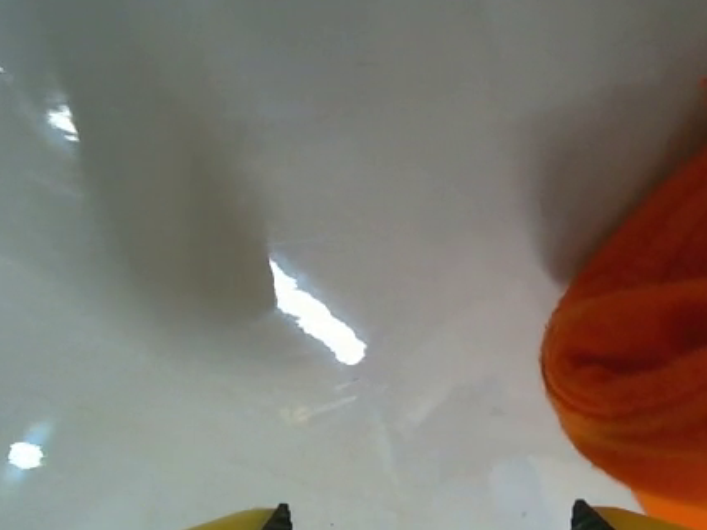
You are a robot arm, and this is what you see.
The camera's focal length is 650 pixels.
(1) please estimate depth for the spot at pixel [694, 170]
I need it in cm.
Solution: It's about 9.1 cm away.
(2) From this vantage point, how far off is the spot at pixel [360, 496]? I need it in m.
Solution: Looks like 0.137 m.
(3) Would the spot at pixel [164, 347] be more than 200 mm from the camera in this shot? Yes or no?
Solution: no
